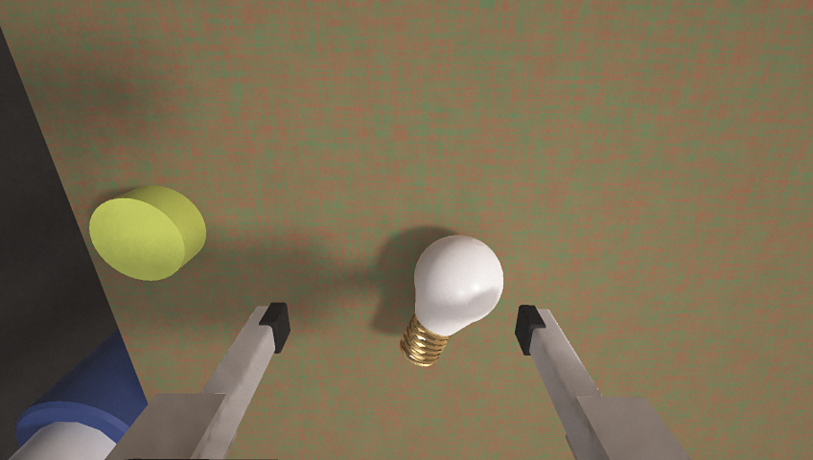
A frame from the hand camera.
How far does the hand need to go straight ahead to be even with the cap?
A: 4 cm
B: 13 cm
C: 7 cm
A
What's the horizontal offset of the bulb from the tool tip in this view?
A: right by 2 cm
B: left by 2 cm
A
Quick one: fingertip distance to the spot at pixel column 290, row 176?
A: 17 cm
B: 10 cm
B
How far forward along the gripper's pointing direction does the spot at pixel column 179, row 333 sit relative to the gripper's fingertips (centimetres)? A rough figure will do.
6 cm
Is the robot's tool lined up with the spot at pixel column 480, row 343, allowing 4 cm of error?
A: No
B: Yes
A
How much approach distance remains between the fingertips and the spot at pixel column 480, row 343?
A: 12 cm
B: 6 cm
B
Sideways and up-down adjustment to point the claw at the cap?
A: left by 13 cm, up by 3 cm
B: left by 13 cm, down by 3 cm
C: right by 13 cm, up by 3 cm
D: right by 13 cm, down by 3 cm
A
